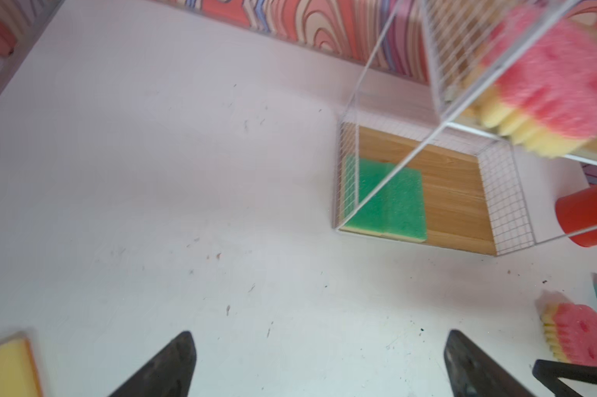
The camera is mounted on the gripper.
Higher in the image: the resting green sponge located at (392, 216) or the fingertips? The resting green sponge located at (392, 216) is higher in the image.
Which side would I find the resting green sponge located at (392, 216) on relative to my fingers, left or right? My answer: right.
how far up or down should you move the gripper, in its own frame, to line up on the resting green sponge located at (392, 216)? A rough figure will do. Move 4 in down.
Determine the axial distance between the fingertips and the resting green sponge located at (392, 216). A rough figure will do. 11 in from the fingertips.
